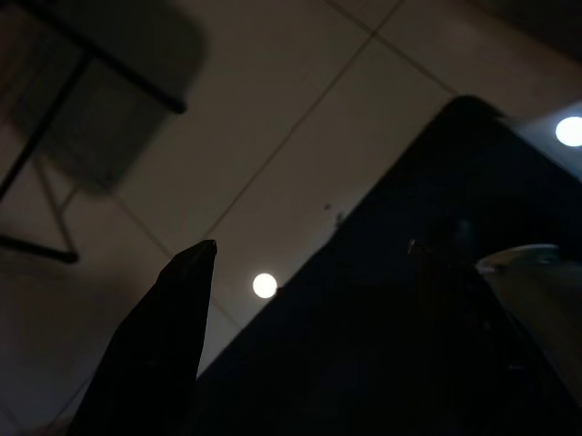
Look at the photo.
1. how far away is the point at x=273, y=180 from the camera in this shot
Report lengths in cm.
Around 71.0 cm
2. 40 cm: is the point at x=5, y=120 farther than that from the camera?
Yes
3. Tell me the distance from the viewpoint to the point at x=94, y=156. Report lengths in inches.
Around 31.8 in
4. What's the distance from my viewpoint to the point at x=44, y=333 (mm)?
Around 827 mm
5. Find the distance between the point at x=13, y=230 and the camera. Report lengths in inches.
Around 33.3 in
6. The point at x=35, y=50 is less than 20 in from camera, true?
No
